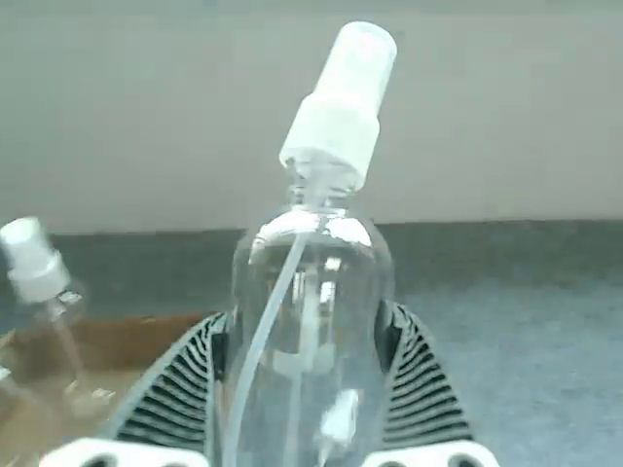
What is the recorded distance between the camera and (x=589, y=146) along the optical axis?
44.6cm

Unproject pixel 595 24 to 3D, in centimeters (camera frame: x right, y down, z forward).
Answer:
(23.3, -17.9, 37.5)

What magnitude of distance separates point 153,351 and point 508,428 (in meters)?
0.246

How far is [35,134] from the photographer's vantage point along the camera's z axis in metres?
0.397

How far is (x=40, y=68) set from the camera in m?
0.368

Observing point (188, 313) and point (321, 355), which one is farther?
point (188, 313)

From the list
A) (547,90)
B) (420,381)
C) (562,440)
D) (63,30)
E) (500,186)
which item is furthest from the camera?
(500,186)

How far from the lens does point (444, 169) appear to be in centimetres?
45.1

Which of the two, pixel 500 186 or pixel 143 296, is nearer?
pixel 143 296

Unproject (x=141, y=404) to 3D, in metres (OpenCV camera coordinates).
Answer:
(-0.040, 0.038, 0.097)

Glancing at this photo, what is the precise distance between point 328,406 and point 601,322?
1.063ft

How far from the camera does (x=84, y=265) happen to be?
431mm

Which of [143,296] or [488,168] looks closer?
[143,296]

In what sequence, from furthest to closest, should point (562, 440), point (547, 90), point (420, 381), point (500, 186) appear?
1. point (500, 186)
2. point (547, 90)
3. point (562, 440)
4. point (420, 381)

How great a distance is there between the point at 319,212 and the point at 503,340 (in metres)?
0.272

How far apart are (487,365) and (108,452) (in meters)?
0.300

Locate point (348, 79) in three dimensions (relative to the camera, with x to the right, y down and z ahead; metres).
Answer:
(0.008, -0.048, 0.137)

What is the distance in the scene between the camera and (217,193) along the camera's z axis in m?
0.443

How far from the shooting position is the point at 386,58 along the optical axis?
0.144m

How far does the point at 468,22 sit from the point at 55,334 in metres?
0.386

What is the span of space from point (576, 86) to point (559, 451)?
1.038 ft

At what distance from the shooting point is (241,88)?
39.0cm

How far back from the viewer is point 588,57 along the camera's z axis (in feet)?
1.286
